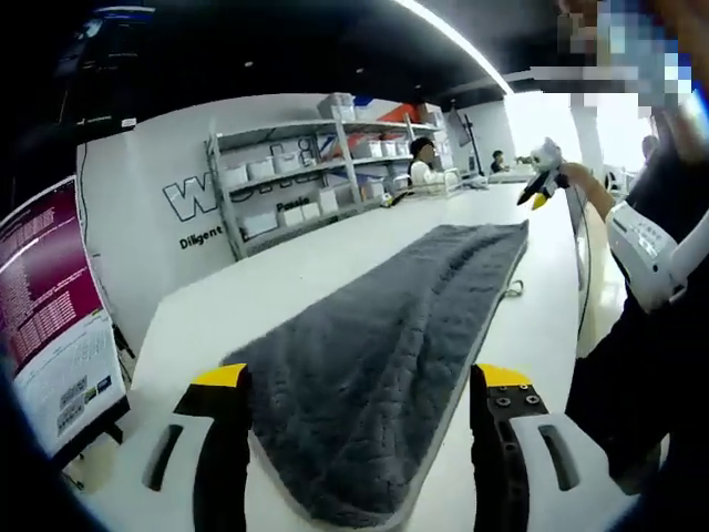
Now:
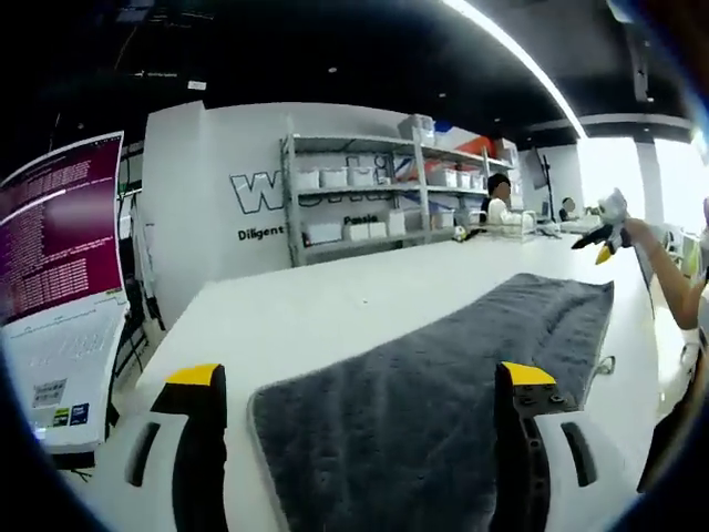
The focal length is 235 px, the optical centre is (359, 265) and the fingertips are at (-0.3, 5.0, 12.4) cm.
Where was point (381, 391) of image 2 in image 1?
[316, 336]
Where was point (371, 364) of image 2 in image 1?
[307, 318]
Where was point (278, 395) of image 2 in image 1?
[239, 357]
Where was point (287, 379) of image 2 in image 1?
[244, 345]
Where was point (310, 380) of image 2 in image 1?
[261, 341]
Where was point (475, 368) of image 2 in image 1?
[390, 305]
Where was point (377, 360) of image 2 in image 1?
[311, 315]
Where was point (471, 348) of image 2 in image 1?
[387, 291]
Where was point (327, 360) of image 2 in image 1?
[273, 325]
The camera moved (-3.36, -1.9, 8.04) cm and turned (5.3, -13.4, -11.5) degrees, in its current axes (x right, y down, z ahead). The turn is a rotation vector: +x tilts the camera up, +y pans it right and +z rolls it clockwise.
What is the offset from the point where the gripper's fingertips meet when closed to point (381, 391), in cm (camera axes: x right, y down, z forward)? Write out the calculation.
In image 1: (316, 336)
Lens distortion: too large to triangulate
Depth ≈ 23.3 cm
Right of the camera ≈ 2.5 cm
Down from the camera ≈ 14.0 cm
Offset = (right, down, depth) - fingertips = (2.5, 14.0, 23.3) - (-0.3, 5.0, 12.4) = (2.8, 9.0, 10.9) cm
Between the fingers? no
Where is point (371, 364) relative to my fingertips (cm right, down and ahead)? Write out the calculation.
In image 1: (307, 318)
Lens distortion: too large to triangulate
Depth ≈ 29.1 cm
Right of the camera ≈ 1.6 cm
Down from the camera ≈ 13.0 cm
Offset = (right, down, depth) - fingertips = (1.6, 13.0, 29.1) - (-0.3, 5.0, 12.4) = (1.9, 8.0, 16.7) cm
Between the fingers? no
